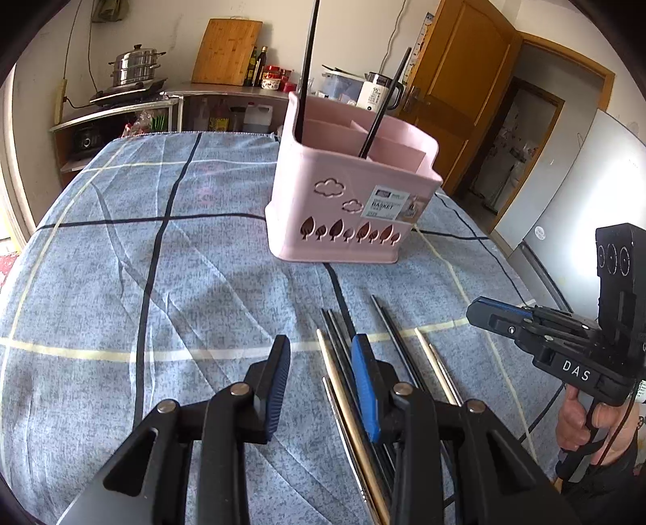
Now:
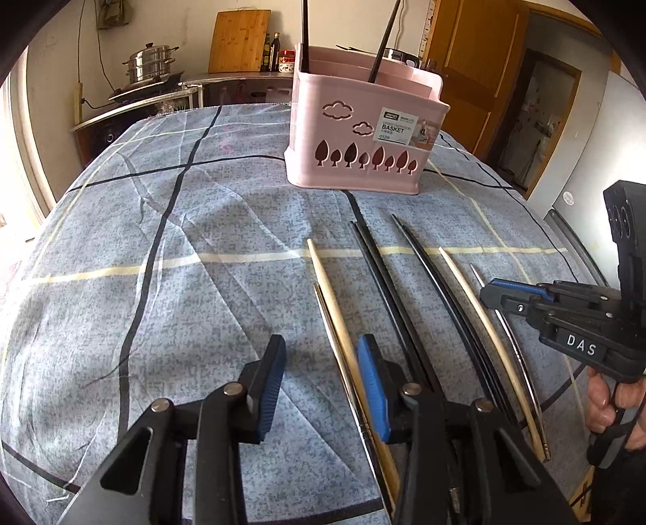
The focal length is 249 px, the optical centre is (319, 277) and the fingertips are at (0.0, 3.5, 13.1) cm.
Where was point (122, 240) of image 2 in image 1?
[105, 317]
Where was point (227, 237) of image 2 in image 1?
[215, 328]
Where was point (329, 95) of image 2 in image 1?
[322, 172]
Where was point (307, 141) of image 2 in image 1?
[294, 215]
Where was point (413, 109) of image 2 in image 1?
[406, 186]
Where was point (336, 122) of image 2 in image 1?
[326, 200]
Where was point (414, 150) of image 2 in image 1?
[399, 224]
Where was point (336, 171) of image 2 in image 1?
[320, 244]
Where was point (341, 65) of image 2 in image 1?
[335, 127]
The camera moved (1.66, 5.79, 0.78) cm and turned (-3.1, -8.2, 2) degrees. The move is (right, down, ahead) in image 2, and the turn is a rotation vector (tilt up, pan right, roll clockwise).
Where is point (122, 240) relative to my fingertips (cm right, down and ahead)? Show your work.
In image 1: (105, 317)
Lens distortion: too large to triangulate
Estimated depth ≈ 15.4 cm
Right of the camera ≈ -16.0 cm
Down from the camera ≈ -3.0 cm
Offset = (right, down, depth) - fingertips = (-16.0, -3.0, 15.4) - (0.0, 3.5, 13.1) = (-16.0, -6.5, 2.3) cm
Would closing now pinch that exact spot? no
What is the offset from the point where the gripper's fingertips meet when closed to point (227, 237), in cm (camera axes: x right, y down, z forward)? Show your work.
In image 1: (215, 328)
Lens distortion: too large to triangulate
Estimated depth ≈ 16.9 cm
Right of the camera ≈ -6.6 cm
Down from the camera ≈ -2.9 cm
Offset = (right, down, depth) - fingertips = (-6.6, -2.9, 16.9) - (0.0, 3.5, 13.1) = (-6.6, -6.4, 3.8) cm
Would closing now pinch that exact spot? no
